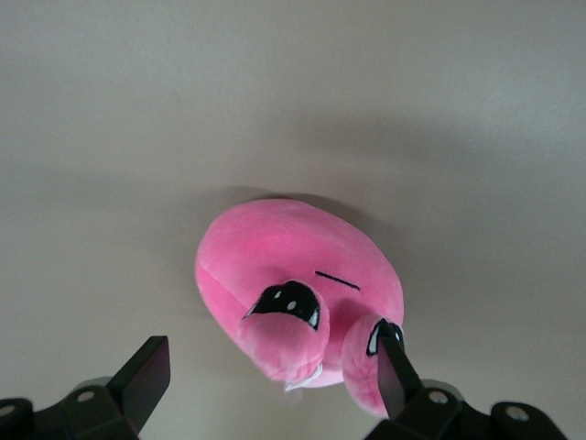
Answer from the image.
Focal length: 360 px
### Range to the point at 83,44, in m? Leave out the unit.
0.30

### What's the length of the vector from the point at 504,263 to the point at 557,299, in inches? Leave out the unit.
3

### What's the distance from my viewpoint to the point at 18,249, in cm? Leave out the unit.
37

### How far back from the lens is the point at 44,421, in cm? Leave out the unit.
10

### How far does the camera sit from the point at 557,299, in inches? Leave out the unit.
16

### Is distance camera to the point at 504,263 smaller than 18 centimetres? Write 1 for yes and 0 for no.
0

